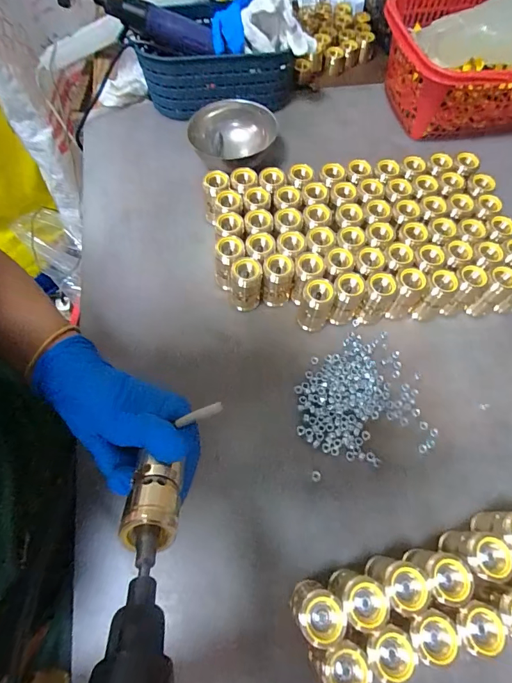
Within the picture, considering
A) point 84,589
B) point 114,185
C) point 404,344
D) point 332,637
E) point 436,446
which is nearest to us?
point 332,637

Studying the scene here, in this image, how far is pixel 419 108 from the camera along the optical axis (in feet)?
1.702

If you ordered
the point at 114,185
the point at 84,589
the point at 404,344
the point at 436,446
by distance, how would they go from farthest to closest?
the point at 114,185
the point at 404,344
the point at 436,446
the point at 84,589

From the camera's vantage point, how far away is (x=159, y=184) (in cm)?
51.3

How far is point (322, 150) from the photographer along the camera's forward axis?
582 millimetres

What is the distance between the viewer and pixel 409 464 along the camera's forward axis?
1.250 feet

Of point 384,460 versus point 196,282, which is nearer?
point 384,460

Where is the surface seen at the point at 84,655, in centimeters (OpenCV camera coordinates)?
(-13.1, 23.8, 32.9)

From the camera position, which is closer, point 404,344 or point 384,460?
point 384,460

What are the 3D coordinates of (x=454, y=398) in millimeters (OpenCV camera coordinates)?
(200, 56, 407)

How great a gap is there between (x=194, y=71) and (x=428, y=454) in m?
0.525

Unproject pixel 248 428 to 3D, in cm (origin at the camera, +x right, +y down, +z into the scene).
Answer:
(-0.7, 8.1, 39.1)

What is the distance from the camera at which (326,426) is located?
39.2 cm

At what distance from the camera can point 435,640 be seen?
11.30 inches

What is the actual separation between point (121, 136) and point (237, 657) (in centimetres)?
59.9

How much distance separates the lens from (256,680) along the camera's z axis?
0.314 m

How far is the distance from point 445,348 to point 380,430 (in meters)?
0.120

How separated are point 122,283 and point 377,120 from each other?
42.7cm

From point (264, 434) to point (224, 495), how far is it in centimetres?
6.3

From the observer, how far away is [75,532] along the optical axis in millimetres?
360

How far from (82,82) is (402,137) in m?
0.665

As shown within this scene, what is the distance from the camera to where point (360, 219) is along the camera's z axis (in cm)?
42.9

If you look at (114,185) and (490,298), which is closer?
(490,298)
